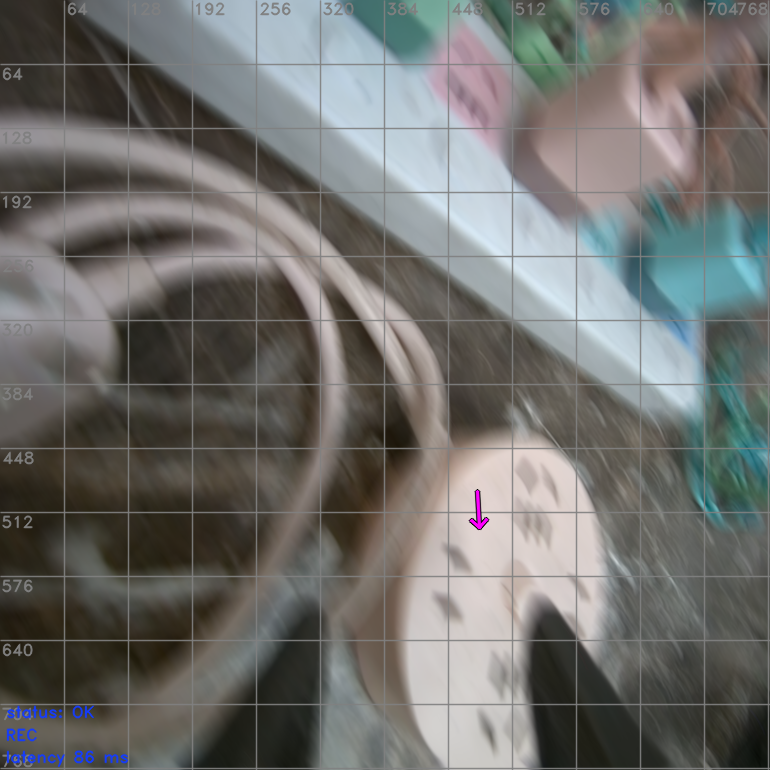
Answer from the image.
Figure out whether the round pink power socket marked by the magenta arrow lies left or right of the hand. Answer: right
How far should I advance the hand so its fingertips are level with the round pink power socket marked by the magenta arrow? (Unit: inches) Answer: about 1.6 inches
